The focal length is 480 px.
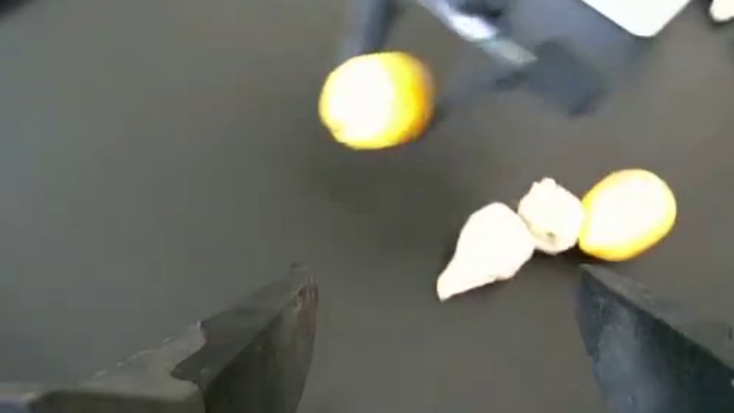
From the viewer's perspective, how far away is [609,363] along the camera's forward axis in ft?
0.283

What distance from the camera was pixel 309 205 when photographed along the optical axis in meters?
0.317

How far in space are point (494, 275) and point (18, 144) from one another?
0.983 ft

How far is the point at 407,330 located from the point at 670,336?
225 millimetres

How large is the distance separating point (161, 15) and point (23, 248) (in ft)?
0.649

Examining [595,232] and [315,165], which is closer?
[595,232]

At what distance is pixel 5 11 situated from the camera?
13.99 inches

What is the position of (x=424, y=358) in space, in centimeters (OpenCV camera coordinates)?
(3.4, 8.9, 28.0)

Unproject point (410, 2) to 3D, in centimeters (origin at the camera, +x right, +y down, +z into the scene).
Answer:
(4.1, -18.7, 43.5)

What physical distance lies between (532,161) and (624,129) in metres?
0.109

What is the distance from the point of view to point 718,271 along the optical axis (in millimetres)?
342

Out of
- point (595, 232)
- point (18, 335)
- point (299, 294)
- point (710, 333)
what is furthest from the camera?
point (595, 232)

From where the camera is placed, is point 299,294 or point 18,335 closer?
point 299,294

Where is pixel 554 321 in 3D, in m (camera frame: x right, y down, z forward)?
(0.121, 0.074, 0.302)

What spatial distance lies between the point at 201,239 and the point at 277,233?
44mm

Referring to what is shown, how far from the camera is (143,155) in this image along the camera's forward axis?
31.7cm

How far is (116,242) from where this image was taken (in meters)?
0.288

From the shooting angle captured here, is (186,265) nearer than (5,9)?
Yes

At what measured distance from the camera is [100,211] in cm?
29.5

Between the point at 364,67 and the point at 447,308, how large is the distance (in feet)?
0.498

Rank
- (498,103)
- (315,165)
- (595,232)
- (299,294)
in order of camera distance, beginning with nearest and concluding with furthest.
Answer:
(299,294) < (595,232) < (315,165) < (498,103)

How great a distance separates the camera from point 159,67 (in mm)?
352

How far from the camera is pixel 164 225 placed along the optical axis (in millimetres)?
297
